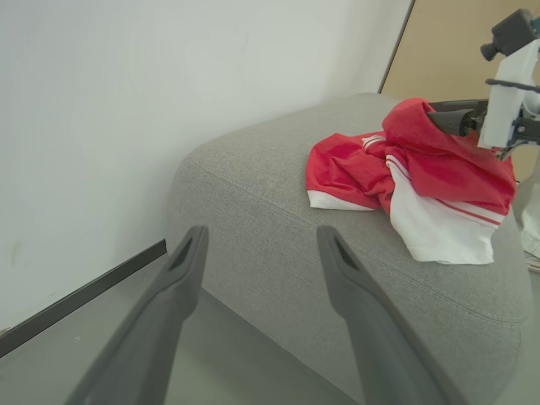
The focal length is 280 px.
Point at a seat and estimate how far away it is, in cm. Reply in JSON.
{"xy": [257, 185], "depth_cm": 38.3}
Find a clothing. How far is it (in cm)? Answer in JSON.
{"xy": [352, 169], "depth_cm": 33.9}
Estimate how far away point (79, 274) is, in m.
0.506
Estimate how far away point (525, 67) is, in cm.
22.0
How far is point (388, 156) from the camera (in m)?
0.329
